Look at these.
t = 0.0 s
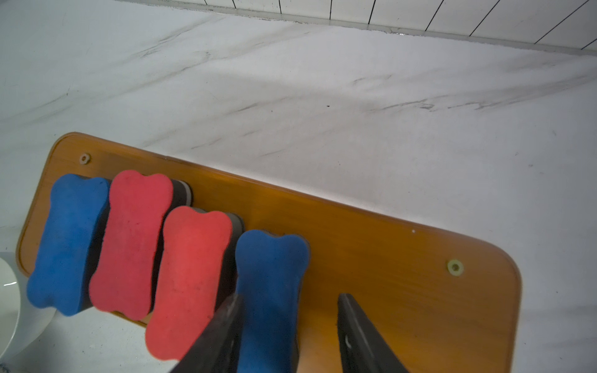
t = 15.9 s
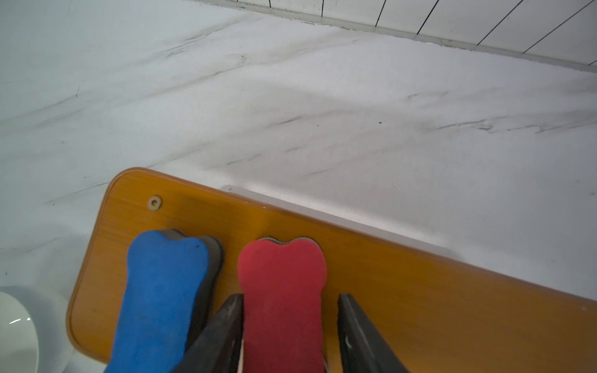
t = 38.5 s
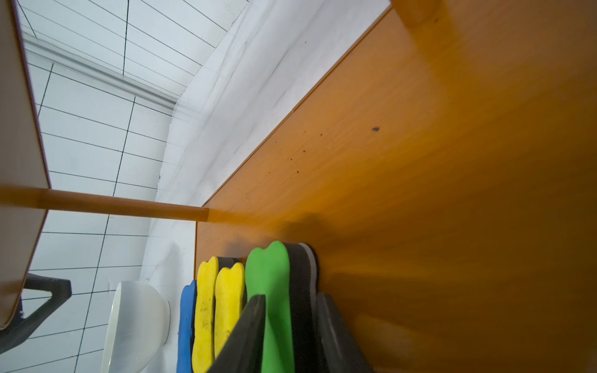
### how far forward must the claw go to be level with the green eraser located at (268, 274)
~1.0 cm

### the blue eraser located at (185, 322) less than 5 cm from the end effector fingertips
no

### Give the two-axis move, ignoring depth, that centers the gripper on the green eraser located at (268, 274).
1.2 cm left; 0.7 cm up

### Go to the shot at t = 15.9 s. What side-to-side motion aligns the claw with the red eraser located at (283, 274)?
0.3 cm left

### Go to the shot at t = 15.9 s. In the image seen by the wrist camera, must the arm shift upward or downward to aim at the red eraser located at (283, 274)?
up

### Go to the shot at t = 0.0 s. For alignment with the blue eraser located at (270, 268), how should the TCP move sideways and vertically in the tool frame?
1.0 cm left; 1.1 cm up

